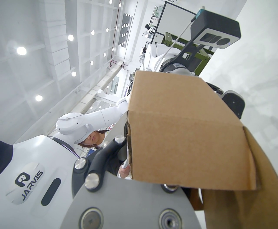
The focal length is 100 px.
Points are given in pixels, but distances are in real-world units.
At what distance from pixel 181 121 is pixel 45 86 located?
496.8cm

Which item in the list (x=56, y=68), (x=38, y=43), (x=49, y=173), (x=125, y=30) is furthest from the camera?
(x=125, y=30)

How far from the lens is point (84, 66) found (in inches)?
198.86

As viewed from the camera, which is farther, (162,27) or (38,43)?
(38,43)

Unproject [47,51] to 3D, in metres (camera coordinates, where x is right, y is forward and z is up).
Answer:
(-3.152, 3.421, 2.019)

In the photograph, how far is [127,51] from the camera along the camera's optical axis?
6.214m

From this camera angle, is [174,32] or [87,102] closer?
[174,32]

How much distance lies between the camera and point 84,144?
0.784 m

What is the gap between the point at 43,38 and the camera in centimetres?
305.2

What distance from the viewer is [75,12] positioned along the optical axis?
3.430 meters

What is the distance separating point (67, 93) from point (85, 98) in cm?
97.5

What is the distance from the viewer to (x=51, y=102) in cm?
408.0

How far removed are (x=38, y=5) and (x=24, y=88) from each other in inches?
97.99

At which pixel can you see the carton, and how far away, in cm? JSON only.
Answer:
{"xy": [186, 138], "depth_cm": 5.9}

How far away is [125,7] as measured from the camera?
514.5 centimetres

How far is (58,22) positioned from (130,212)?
508.4cm

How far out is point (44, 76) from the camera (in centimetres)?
354.2

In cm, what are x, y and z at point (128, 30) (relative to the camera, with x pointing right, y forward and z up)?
(-47.0, 570.1, 447.9)
